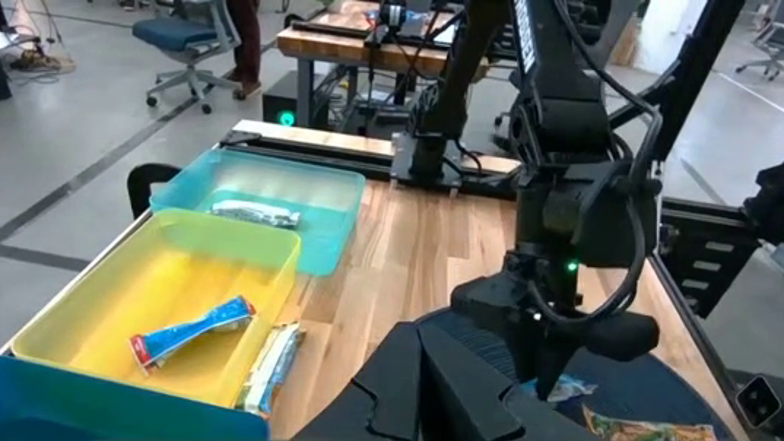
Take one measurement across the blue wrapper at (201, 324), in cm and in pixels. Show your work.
Real size ≈ 12.5 cm
Opposite edges: (134, 357), (247, 302)
Apparent size = √((247 − 134)² + (357 − 302)²) = 126 px
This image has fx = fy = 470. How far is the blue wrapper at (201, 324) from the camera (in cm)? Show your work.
Distance = focal length × real size ÷ apparent size = 470 × 12.5 ÷ 126 = 46.6 cm
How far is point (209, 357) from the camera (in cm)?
49.9
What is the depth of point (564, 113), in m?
0.39
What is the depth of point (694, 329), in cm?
60.8
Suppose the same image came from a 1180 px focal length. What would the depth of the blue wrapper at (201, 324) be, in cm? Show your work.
Distance = focal length × real size ÷ apparent size = 1180 × 12.5 ÷ 126 = 117.1 cm
